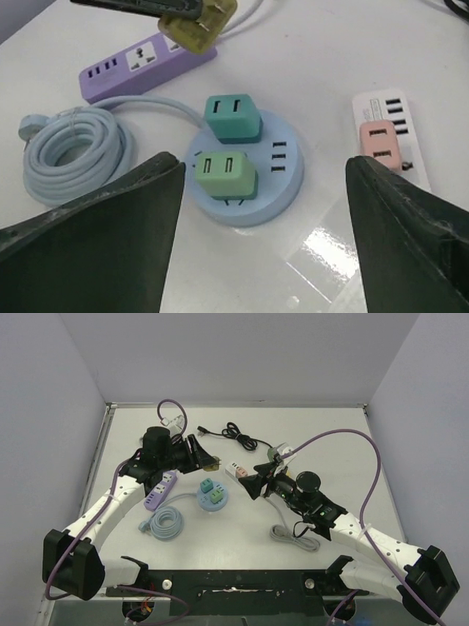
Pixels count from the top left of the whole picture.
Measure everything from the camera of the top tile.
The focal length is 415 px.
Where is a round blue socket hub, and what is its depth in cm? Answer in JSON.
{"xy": [252, 208], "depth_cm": 34.5}
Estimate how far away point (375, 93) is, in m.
0.375
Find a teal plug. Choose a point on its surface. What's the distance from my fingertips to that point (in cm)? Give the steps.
Where the fingertips would meet: at (263, 164), depth ≈ 14.9 cm
Teal plug: at (231, 117), depth ≈ 34.3 cm
Forward = object depth - fingertip depth = 34.3 - 14.9 = 19.4 cm
Right of the fingertips ≈ -3.0 cm
Down from the fingertips ≈ -1.5 cm
Distance = √(forward² + right² + down²) = √(19.4² + (-3.0)² + (-1.5)²) = 19.7 cm
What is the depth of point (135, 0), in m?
0.214
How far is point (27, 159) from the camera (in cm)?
40.6
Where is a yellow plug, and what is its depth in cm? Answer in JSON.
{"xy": [212, 2], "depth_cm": 23.5}
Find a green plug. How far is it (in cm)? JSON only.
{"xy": [222, 174], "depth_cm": 31.6}
